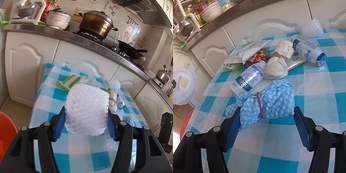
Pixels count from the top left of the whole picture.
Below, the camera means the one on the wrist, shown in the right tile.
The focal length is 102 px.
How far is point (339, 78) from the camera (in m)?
0.168
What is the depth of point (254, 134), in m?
0.152
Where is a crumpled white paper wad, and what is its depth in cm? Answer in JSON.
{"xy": [278, 66], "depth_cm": 19.4}
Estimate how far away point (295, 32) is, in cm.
38.3
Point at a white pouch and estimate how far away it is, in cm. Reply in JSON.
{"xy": [250, 50], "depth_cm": 25.2}
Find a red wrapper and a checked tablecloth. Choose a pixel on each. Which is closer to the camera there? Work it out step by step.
Red wrapper: at (257, 57), depth ≈ 26.7 cm
Checked tablecloth: at (342, 79), depth ≈ 16.2 cm
Compare the depths: 16.2 < 26.7
Closer: checked tablecloth
